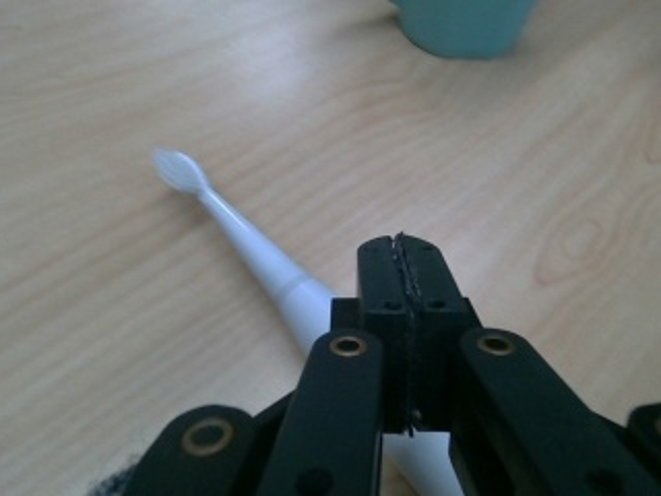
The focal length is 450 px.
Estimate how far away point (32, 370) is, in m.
0.149
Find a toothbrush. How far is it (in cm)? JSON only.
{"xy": [302, 296], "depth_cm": 15.8}
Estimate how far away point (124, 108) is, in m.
0.215
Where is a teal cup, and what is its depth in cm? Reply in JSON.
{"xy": [457, 27], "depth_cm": 23.1}
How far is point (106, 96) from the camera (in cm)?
21.8
